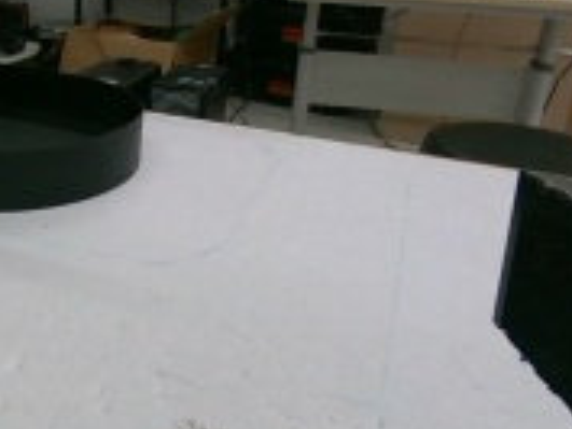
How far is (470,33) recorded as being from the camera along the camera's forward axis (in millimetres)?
2464

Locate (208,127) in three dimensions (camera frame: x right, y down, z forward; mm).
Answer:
(-51, -57, 460)

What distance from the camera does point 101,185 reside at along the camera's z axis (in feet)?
1.10

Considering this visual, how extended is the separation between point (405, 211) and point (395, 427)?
6.61 inches

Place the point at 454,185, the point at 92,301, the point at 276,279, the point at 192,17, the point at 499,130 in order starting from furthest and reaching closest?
1. the point at 192,17
2. the point at 499,130
3. the point at 454,185
4. the point at 276,279
5. the point at 92,301

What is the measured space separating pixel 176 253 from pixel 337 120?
267.4cm

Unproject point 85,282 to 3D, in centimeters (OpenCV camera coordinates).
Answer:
(-7.7, 2.6, 26.1)

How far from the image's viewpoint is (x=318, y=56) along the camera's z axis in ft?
6.21

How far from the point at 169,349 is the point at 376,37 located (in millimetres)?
2542

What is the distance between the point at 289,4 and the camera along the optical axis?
2826mm

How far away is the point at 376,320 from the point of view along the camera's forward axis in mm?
269

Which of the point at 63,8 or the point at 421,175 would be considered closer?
the point at 421,175

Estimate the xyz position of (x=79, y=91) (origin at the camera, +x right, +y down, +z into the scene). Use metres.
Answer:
(-0.130, -0.078, 0.427)

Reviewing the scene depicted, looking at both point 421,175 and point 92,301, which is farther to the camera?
point 421,175

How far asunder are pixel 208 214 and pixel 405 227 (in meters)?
0.09

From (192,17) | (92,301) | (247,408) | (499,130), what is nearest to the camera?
(247,408)

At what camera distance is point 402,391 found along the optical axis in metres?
0.23

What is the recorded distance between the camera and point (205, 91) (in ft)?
5.89

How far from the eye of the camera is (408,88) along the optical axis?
6.401 feet

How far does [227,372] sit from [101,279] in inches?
2.78

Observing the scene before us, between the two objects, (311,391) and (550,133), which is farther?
(550,133)

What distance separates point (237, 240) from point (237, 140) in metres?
0.14

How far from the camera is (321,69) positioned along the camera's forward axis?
6.267ft
